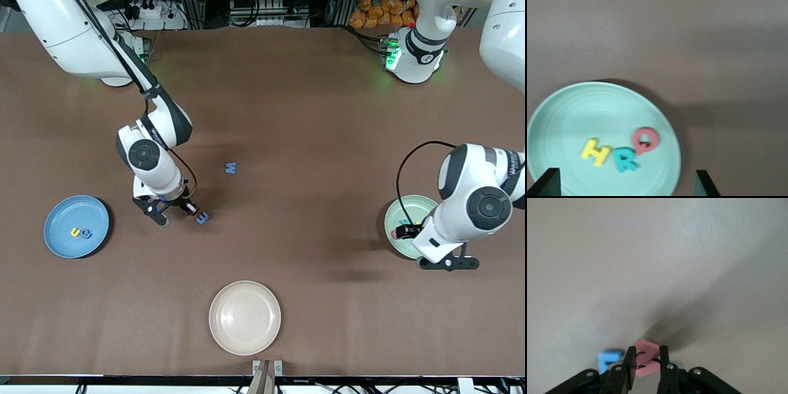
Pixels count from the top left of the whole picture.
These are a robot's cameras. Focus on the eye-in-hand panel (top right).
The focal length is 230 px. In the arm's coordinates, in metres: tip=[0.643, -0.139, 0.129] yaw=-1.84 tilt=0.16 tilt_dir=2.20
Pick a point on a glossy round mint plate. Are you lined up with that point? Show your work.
Glossy round mint plate: at (551, 121)
Going straight down, the gripper lands at: (644, 122)
Gap right in the picture ≈ -0.121 m
Gap up in the picture ≈ 0.000 m
Picture right, in the arm's axes = (cos(yaw), sin(yaw)) = (cos(-1.84), sin(-1.84)) = (-0.266, -0.964)
Picture up, in the arm's axes = (-sin(yaw), cos(yaw)) = (0.964, -0.266)
Move = gap right * picture right + gap up * picture up = -0.121 * (-0.266, -0.964) + 0.000 * (0.964, -0.266) = (0.032, 0.117) m
Goal = tip + move = (0.643, -0.139) + (0.032, 0.117) = (0.675, -0.022) m
Length of the move = sqrt(0.032^2 + 0.117^2) = 0.121 m
Lined up (within 0.02 m)? 0.121 >= 0.02, so no
